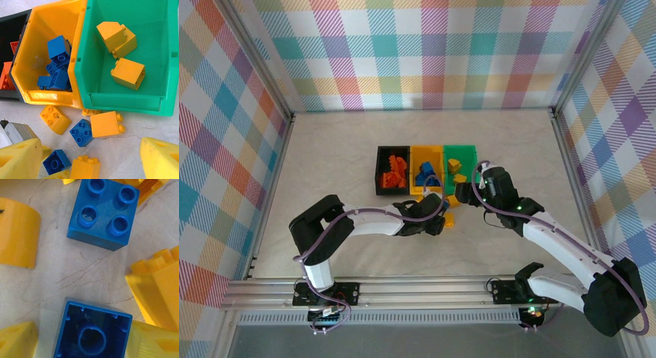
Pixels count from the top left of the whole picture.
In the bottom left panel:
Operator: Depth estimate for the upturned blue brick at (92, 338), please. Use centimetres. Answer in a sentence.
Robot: The camera sees the upturned blue brick at (92, 338) at a depth of 9 centimetres.
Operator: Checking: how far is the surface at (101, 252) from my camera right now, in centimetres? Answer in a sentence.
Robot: The distance between the lens and the surface at (101, 252) is 10 centimetres.
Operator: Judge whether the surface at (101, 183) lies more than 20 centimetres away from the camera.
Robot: No
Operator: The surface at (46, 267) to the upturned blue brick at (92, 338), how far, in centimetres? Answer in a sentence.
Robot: Between the surface at (46, 267) and the upturned blue brick at (92, 338), the distance is 5 centimetres.
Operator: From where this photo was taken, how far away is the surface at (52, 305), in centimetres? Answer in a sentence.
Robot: From the viewpoint of this photo, the surface at (52, 305) is 10 centimetres away.
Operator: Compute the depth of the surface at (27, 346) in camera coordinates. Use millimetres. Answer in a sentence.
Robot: The surface at (27, 346) has a depth from the camera of 80 millimetres.
